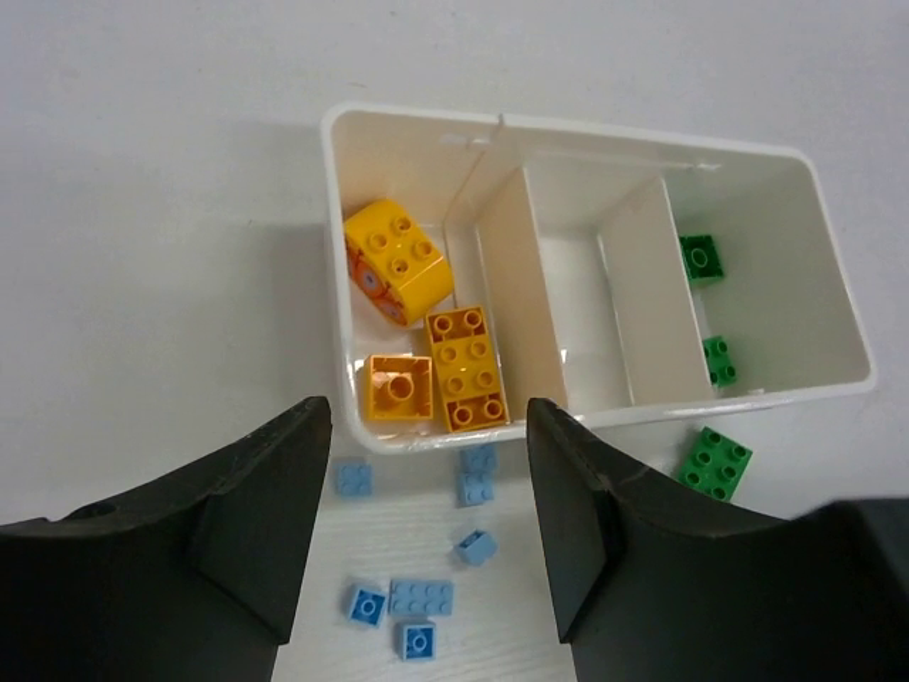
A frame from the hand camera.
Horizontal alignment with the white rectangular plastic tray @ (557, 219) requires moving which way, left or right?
right
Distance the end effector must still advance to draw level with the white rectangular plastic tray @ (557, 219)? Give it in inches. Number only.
8
